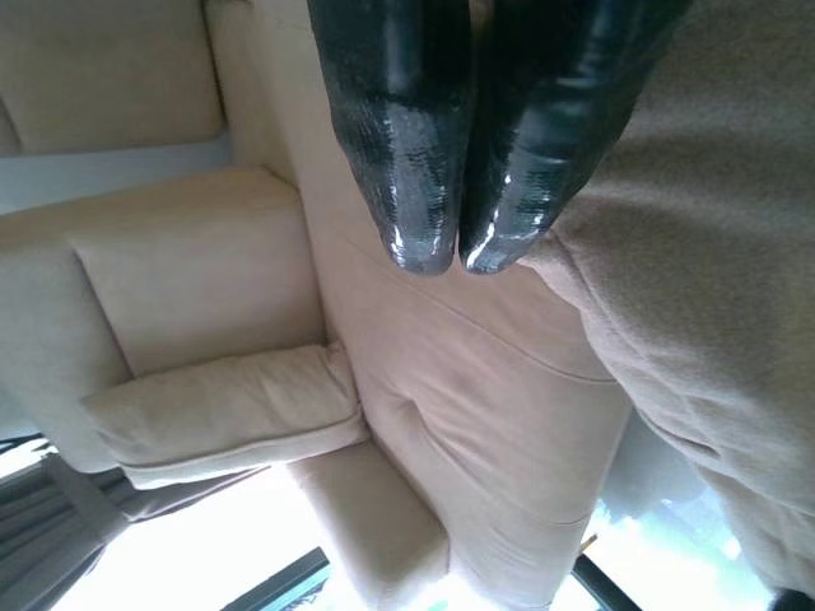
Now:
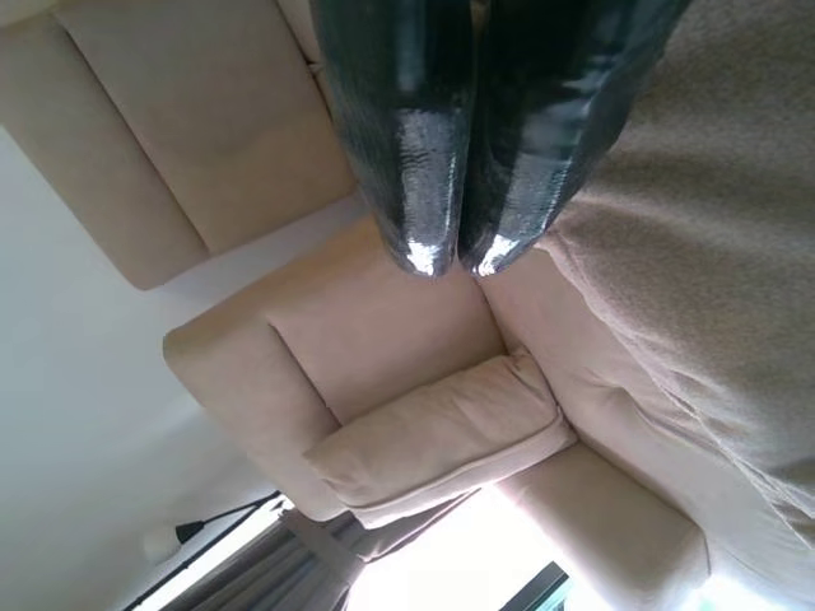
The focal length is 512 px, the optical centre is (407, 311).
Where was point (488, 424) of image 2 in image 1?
[287, 407]
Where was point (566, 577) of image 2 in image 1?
[326, 562]
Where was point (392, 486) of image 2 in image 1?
[173, 450]
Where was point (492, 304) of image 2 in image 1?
[321, 292]
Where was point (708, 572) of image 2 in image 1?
[446, 570]
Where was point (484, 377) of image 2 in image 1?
[295, 362]
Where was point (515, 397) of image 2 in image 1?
[319, 388]
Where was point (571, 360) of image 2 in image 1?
[377, 366]
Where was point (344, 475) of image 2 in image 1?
[122, 430]
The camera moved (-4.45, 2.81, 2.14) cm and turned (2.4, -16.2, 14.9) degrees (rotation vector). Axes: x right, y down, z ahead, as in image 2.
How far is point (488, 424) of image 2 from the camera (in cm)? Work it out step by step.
Same point in image 1: (287, 407)
Lens distortion: small
Corrected for the turn = (287, 407) rotated by (-2.4, 16.2, -14.9) degrees = (463, 436)
Disparity in x = 463 − 488 = -25 px
Pixels from centre = 463 − 407 = 56 px
Depth = (focal length × move right − pixels from centre × move ahead) / disparity = (512 × (-4.45) − 56 × 2.14) / (-25) = (-2278.4 − 119.84) / (-25) = -2398.24 / (-25) = 95.9 cm
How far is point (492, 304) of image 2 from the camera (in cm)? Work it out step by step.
Same point in image 1: (321, 292)
Lens distortion: small
Corrected for the turn = (321, 292) rotated by (-2.4, 16.2, -14.9) degrees = (466, 317)
Disparity in x = 466 − 492 = -26 px
Pixels from centre = 466 − 407 = 59 px
Depth = (focal length × move right − pixels from centre × move ahead) / disparity = (512 × (-4.45) − 59 × 2.14) / (-26) = (-2278.4 − 126.26) / (-26) = -2404.66 / (-26) = 92.5 cm
